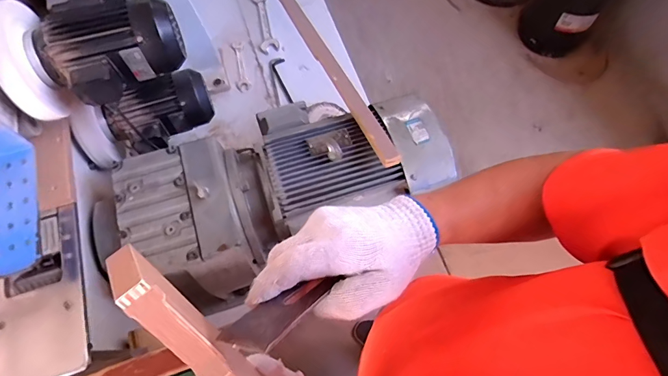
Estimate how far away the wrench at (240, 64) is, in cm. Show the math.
Edge pixels: (235, 42), (245, 91)
Real size across the view ≈ 15.2 cm
Size in the image = √((245 - 235)² + (91 - 42)²) = 50 px
Focal length ≈ 380 px
Distance = focal length · real size / size in the image = 380 · 15.2 / 50 = 115.5 cm
